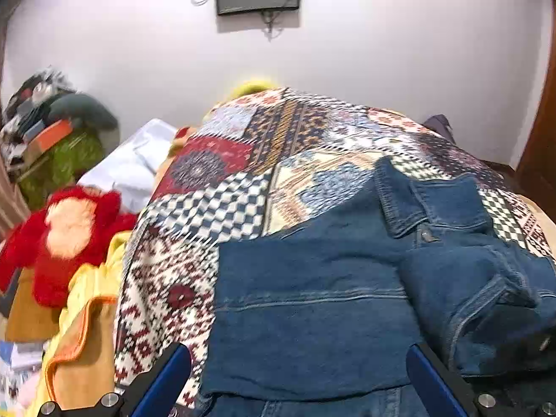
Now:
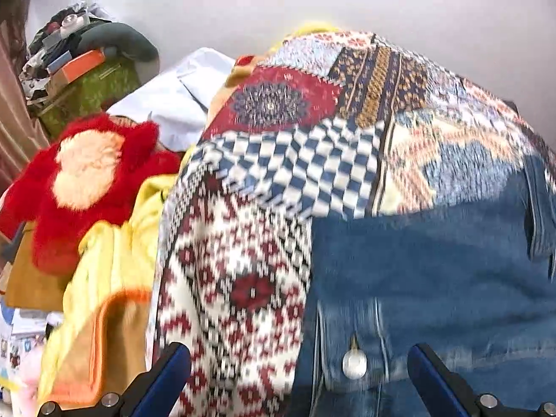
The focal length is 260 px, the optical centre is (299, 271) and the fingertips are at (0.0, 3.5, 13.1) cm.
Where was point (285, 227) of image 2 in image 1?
[201, 254]
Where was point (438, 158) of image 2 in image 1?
[312, 184]
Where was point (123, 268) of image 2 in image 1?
[101, 288]
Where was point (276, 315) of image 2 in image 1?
[198, 311]
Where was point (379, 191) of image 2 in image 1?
[267, 219]
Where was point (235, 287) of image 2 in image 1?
[169, 294]
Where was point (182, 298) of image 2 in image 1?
[134, 296]
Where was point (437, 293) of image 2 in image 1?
[300, 275]
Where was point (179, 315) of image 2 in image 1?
[132, 306]
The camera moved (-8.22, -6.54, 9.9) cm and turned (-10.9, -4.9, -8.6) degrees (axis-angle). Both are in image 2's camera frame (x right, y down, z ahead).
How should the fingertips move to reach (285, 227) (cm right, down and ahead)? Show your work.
Same point in image 1: (201, 254)
Lens distortion: too large to triangulate
Depth by eye ~ 23.3 cm
Right of the camera = (x - centre x) * depth / focal length = (285 - 299) * 23.3 / 260 = -1.3 cm
Down from the camera = (y - centre y) * depth / focal length = (227 - 271) * 23.3 / 260 = -3.9 cm
From the fingertips = (right, down, depth) - fingertips = (-1.3, -3.9, 23.3) - (0.0, 3.5, 13.1) = (-1.3, -7.4, 10.2) cm
Between the fingers? no
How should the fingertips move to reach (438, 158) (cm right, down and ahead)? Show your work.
Same point in image 1: (312, 184)
Lens distortion: too large to triangulate
Depth by eye ~ 24.5 cm
Right of the camera ~ 15.9 cm
Down from the camera ~ -12.8 cm
From the fingertips = (right, down, depth) - fingertips = (15.9, -12.8, 24.5) - (0.0, 3.5, 13.1) = (15.9, -16.3, 11.4) cm
Between the fingers? no
